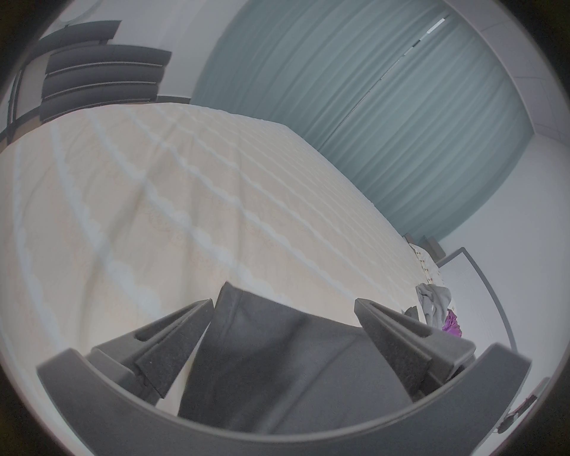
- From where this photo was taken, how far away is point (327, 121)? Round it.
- 120 cm.
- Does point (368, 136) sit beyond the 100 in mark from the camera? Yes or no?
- No.
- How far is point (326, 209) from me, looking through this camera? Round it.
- 39 cm.
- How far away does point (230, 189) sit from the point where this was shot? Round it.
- 22 cm.
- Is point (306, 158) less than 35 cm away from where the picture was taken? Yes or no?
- No.
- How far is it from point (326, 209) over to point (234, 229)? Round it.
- 28 cm.
